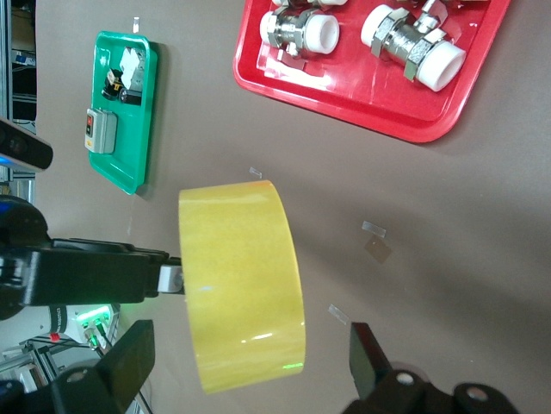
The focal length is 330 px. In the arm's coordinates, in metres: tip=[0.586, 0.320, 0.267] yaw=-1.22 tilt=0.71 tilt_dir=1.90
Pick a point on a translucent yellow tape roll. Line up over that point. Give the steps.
Translucent yellow tape roll: pixel (244, 293)
Spot straight below the gripper: (285, 314)
Offset right in the image ≈ -0.017 m
Offset up in the image ≈ 0.013 m
Image right, in the arm's axes = (cos(yaw), sin(yaw)) = (cos(-1.22), sin(-1.22)) = (0.344, -0.939)
Image up, in the arm's axes = (-sin(yaw), cos(yaw)) = (0.939, 0.344)
Move = offset right · image right + offset up · image up = -0.017 · (0.344, -0.939) + 0.013 · (0.939, 0.344) = (0.006, 0.020) m
Goal = tip + move = (0.586, 0.320) + (0.006, 0.020) = (0.592, 0.340) m
Distance to move = √(0.006² + 0.020²) = 0.021 m
Lined up before moving (within 0.02 m)? 0.021 ≥ 0.02, so no
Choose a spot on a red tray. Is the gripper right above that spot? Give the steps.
Red tray: pixel (349, 85)
Spot straight below the gripper: (285, 314)
Offset right in the image ≈ -0.096 m (measured parallel to the ground, though from here the point appears right of the landing spot)
Offset up in the image ≈ 0.184 m
Image right, in the arm's axes = (cos(yaw), sin(yaw)) = (cos(-1.22), sin(-1.22)) = (0.344, -0.939)
Image up, in the arm's axes = (-sin(yaw), cos(yaw)) = (0.939, 0.344)
Move = offset right · image right + offset up · image up = -0.096 · (0.344, -0.939) + 0.184 · (0.939, 0.344) = (0.140, 0.153) m
Goal = tip + move = (0.586, 0.320) + (0.140, 0.153) = (0.726, 0.473) m
Distance to move = √(0.140² + 0.153²) = 0.207 m
Lined up (within 0.02 m)? 0.207 ≥ 0.02, so no
